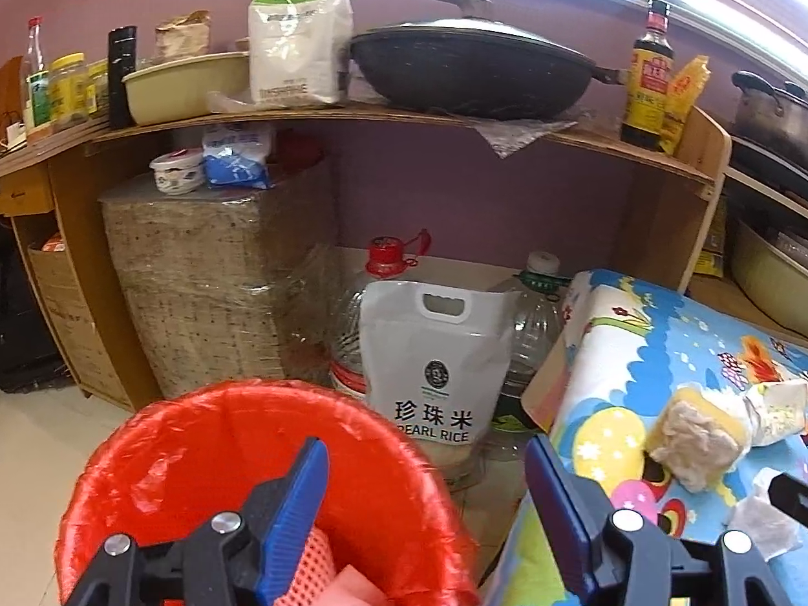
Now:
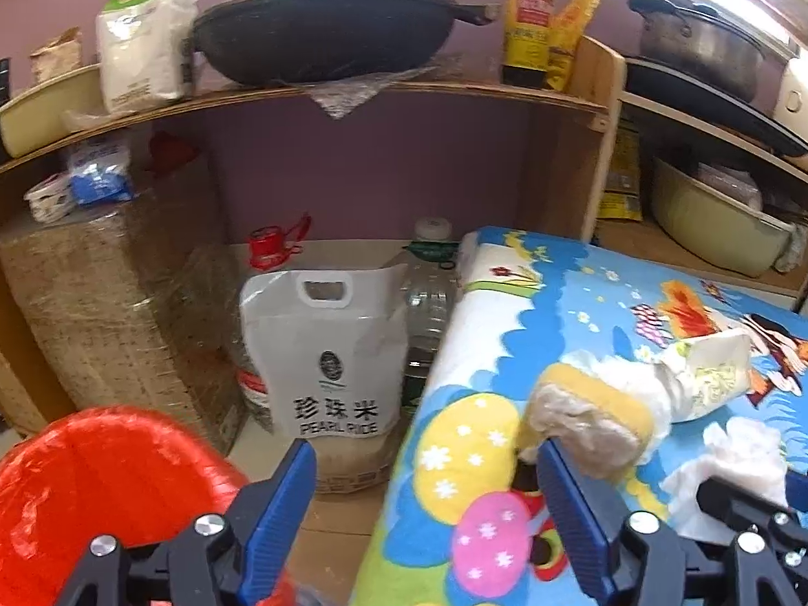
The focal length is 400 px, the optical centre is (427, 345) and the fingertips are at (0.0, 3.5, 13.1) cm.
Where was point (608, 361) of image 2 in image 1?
[713, 392]
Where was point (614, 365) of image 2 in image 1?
[717, 394]
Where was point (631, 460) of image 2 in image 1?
[731, 460]
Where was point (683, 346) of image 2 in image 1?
[762, 387]
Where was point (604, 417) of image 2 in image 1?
[717, 427]
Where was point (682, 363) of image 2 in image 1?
[761, 400]
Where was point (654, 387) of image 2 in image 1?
[744, 413]
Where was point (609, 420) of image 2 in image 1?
[720, 430]
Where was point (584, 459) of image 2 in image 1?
[697, 459]
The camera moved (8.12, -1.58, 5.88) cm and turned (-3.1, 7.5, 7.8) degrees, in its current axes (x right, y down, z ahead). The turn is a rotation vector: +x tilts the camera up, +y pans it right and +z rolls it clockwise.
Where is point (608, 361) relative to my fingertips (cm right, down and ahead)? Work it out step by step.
Same point in image 1: (713, 392)
Lens distortion: too large to triangulate
Estimated depth: about 21.3 cm
Right of the camera: about 10.4 cm
Down from the camera: about 0.9 cm
From the fingertips = (right, down, depth) - fingertips = (10.4, 0.9, 21.3) - (0.0, 3.5, 13.1) = (10.4, -2.6, 8.2) cm
Between the fingers? no
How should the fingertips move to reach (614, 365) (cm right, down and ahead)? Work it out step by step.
Same point in image 1: (717, 394)
Lens distortion: too large to triangulate
Estimated depth: about 20.8 cm
Right of the camera: about 10.6 cm
Down from the camera: about 1.1 cm
From the fingertips = (right, down, depth) - fingertips = (10.6, 1.1, 20.8) - (0.0, 3.5, 13.1) = (10.6, -2.4, 7.7) cm
Between the fingers? no
